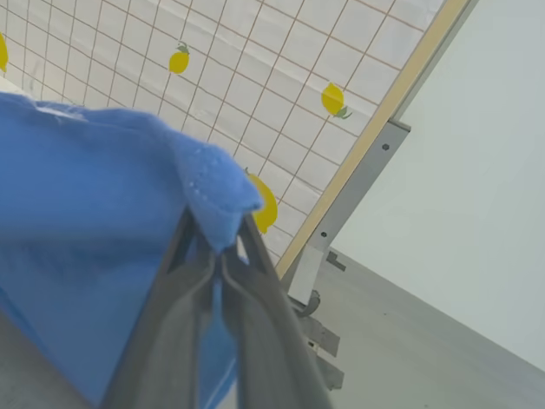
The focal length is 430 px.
The range from the camera to the spot at [147, 238] is 5.4 in.
As the crow flies, the spot at [147, 238] to the spot at [42, 396] is 6.2 in.
The depth of the spot at [360, 141] is 24.4 in.
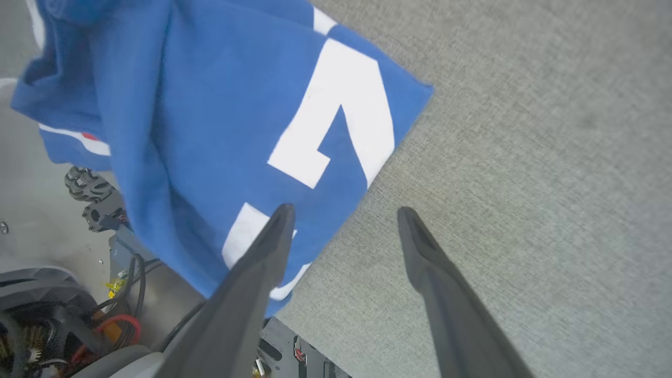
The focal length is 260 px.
The range from the camera to the spot at [521, 103] is 4.2 in.
As the crow flies, the blue garment at [209, 120] to the spot at [310, 44] is 2.4 in.
The depth of the blue garment at [209, 120] is 4.9 in.
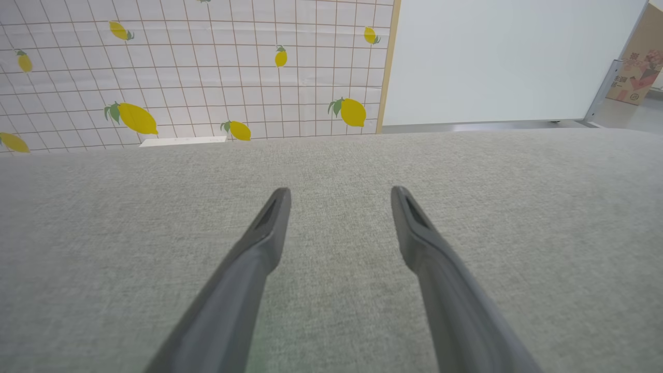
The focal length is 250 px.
The range from the camera to the plain white panel at [507, 57] is 37.4 in.
As the crow flies, the plain white panel at [507, 57] to the spot at [456, 207] is 43.5 in.
The depth of the spot at [131, 283] is 4.2 in.
